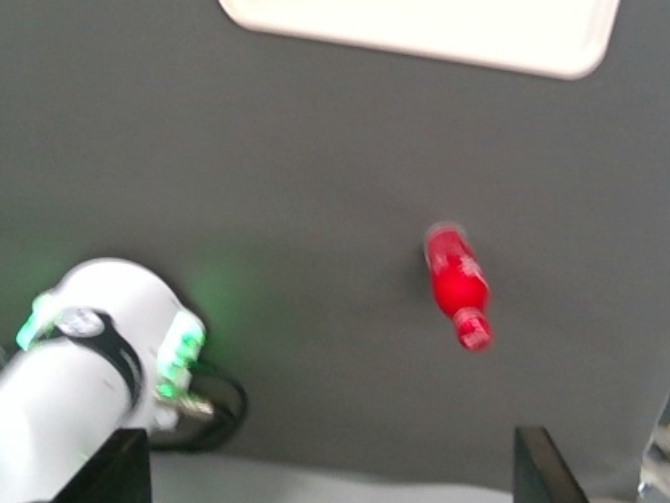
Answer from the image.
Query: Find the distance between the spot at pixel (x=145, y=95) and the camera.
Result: ~61.9 centimetres
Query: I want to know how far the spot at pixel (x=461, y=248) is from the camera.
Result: ~63.6 centimetres
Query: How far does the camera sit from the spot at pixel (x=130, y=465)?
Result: ~13.8 centimetres
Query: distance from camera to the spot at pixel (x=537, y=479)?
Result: ~11.3 centimetres
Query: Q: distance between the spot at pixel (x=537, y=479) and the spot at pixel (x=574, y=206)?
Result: ~59.7 centimetres
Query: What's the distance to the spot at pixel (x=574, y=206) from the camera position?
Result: ~65.9 centimetres
